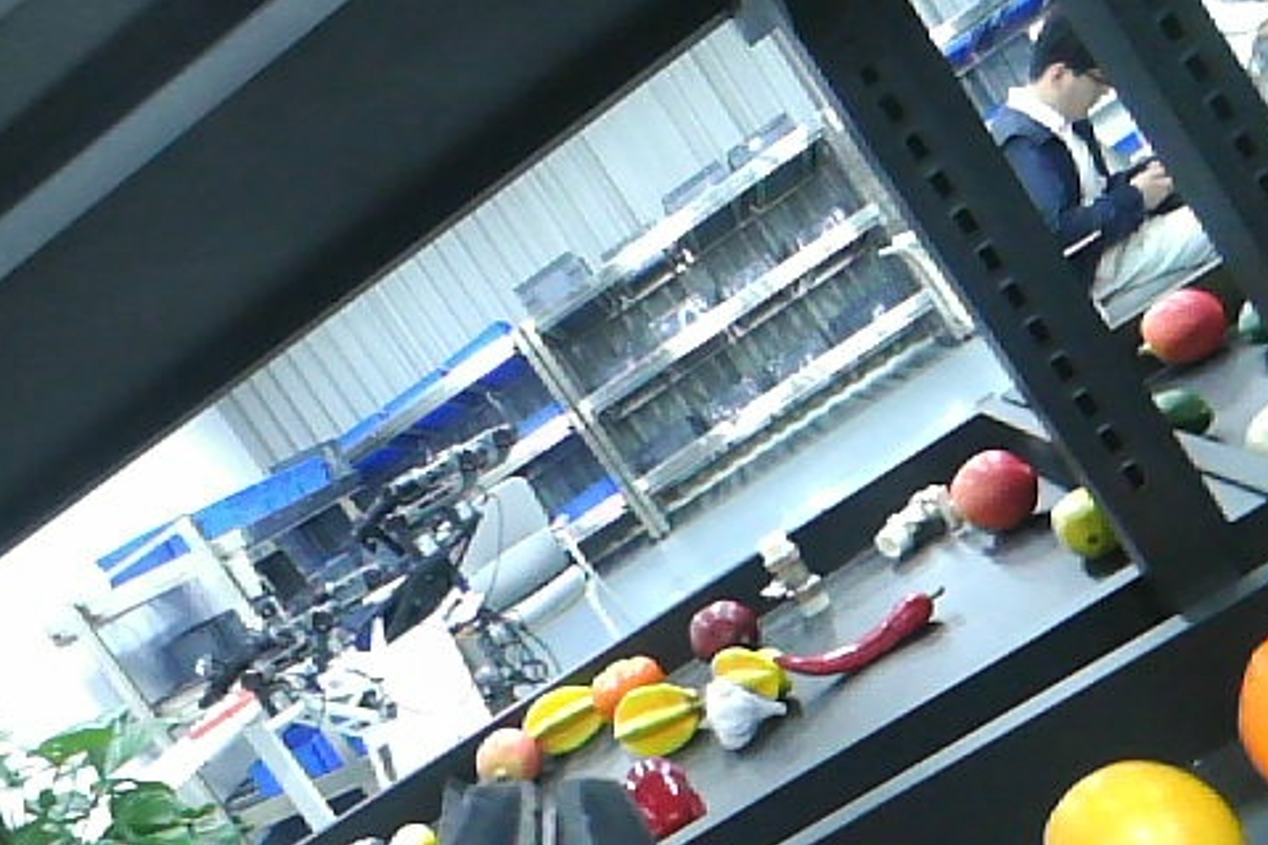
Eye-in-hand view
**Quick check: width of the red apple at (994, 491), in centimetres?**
7.7 cm

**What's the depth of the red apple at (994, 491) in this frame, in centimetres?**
128.1 cm

